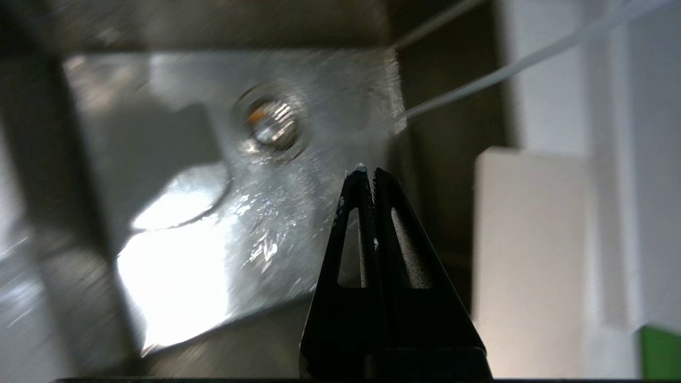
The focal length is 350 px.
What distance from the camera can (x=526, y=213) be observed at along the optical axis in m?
0.465

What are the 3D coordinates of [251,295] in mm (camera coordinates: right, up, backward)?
(-129, -143, -497)

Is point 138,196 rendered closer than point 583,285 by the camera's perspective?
Yes

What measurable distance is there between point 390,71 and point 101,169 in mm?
459

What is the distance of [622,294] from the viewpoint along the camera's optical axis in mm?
563

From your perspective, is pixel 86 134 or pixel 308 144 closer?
pixel 86 134

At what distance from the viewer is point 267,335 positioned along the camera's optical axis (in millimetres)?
433

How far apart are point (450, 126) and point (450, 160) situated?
0.057m

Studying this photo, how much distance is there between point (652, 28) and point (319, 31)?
1.463 ft

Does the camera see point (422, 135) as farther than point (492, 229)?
Yes

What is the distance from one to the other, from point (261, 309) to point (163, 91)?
323mm

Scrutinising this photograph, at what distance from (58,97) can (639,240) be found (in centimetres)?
80.8

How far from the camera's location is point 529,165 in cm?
46.7

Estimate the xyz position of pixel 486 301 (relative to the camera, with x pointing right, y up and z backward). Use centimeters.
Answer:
(18.6, -13.6, -44.1)

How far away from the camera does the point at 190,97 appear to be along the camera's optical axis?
452 mm

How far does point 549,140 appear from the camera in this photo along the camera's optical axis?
0.494 m

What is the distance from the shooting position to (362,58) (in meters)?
0.575

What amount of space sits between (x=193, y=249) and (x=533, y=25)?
1.797ft

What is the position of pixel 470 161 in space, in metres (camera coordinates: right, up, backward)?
(0.205, 0.054, -0.547)

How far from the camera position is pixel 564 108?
50.8 centimetres

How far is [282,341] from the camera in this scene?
0.420 meters
